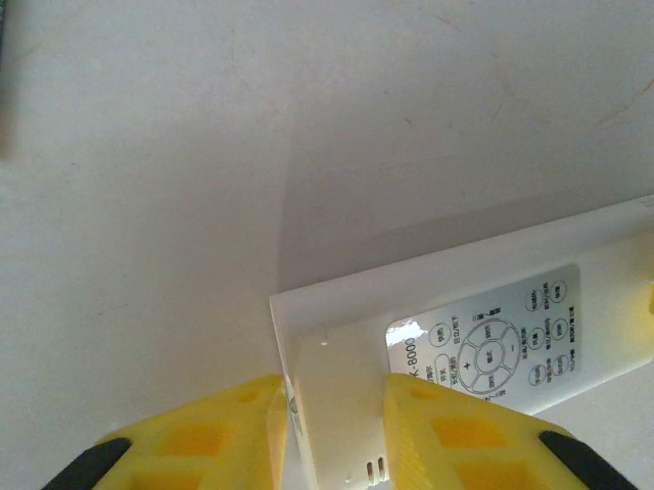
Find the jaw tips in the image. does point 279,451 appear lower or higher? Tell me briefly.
Point 279,451 is lower in the image.
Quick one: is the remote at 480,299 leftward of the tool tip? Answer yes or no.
no
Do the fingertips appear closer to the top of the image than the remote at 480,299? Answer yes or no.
No.
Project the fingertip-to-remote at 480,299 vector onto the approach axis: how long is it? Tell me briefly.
0.5 in or so.
